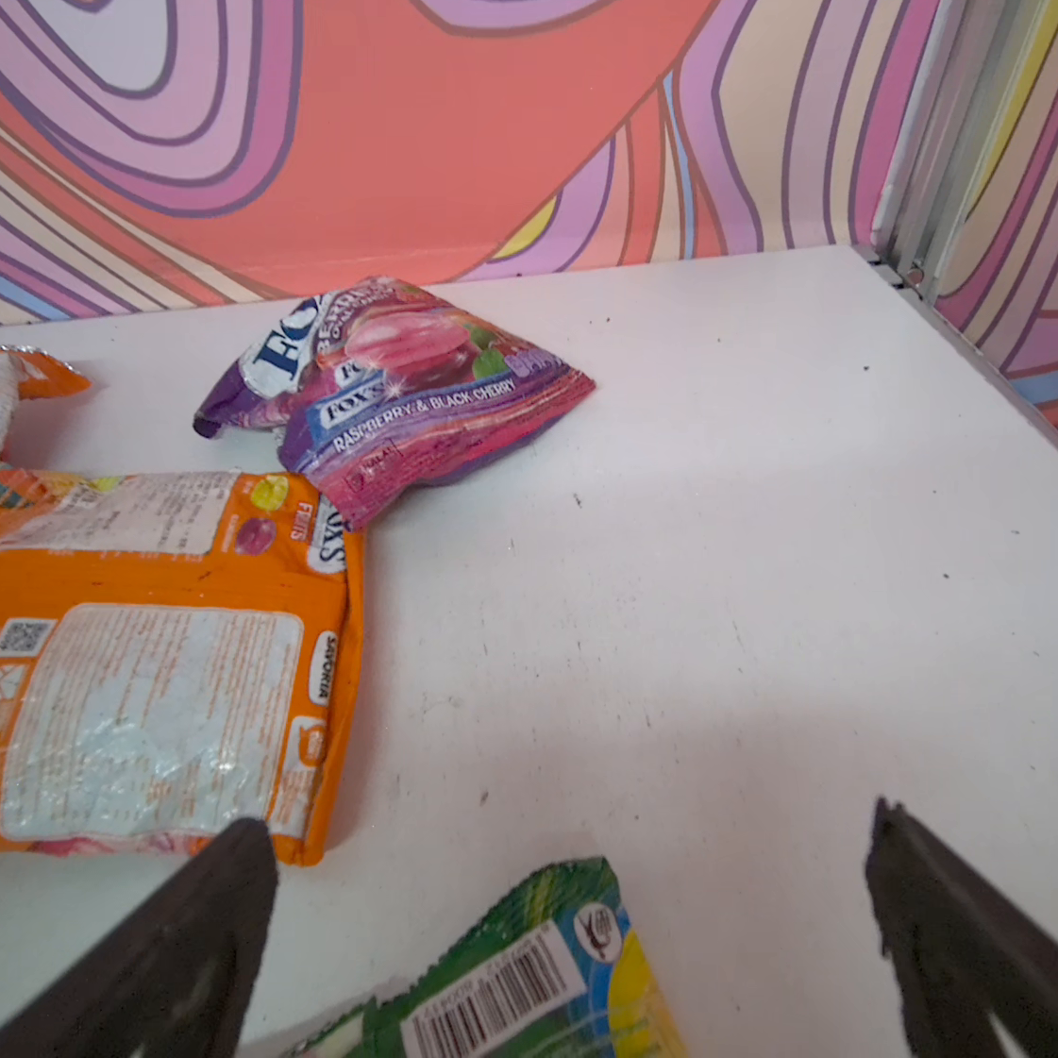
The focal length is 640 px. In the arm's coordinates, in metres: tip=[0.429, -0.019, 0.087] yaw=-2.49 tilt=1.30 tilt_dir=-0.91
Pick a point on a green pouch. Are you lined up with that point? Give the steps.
Green pouch: pixel (533, 984)
Where the gripper would land if it went straight down: (564, 964)
Offset right in the image ≈ -0.007 m
Offset up in the image ≈ -0.004 m
Image right, in the arm's axes = (cos(yaw), sin(yaw)) = (cos(-2.49), sin(-2.49)) = (-0.795, -0.606)
Image up, in the arm's axes = (-sin(yaw), cos(yaw)) = (0.606, -0.795)
Move = offset right × image right + offset up × image up = -0.007 × (-0.795, -0.606) + (-0.004) × (0.606, -0.795) = (0.003, 0.007) m
Target = tip + move = (0.429, -0.019) + (0.003, 0.007) = (0.432, -0.012) m
Distance to move = √(0.003² + 0.007²) = 0.008 m
Lined up (within 0.02 m)? 0.008 < 0.02, so yes
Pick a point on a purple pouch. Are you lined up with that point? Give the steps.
Purple pouch: pixel (415, 394)
Where the gripper would land if it went straight down: (564, 964)
Offset right in the image ≈ -0.052 m
Offset up in the image ≈ 0.162 m
Image right, in the arm's axes = (cos(yaw), sin(yaw)) = (cos(-2.49), sin(-2.49)) = (-0.795, -0.606)
Image up, in the arm's axes = (-sin(yaw), cos(yaw)) = (0.606, -0.795)
Move = offset right × image right + offset up × image up = -0.052 × (-0.795, -0.606) + 0.162 × (0.606, -0.795) = (0.140, -0.097) m
Target = tip + move = (0.429, -0.019) + (0.140, -0.097) = (0.569, -0.116) m
Distance to move = √(0.140² + (-0.097)²) = 0.170 m
Lined up (within 0.02 m)? 0.170 ≥ 0.02, so no
